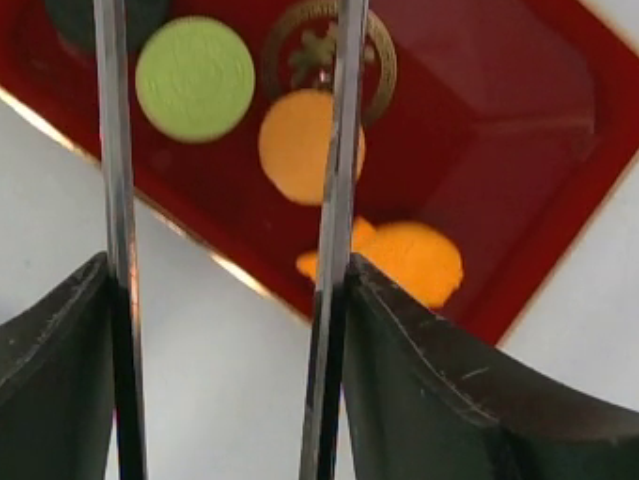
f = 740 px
A curtain drawn across the picture starting from the left side would cover which first, the green round cookie at pixel (194, 76) or the round orange cookie at pixel (294, 132)?
the green round cookie
For the quickest grab of the red tray at pixel (515, 121), should the gripper parked at the left or right edge of the picture be used?
right
Scanning the photo from right to left, which object comes up first: the round orange cookie at pixel (294, 132) or the green round cookie at pixel (194, 76)?
the round orange cookie
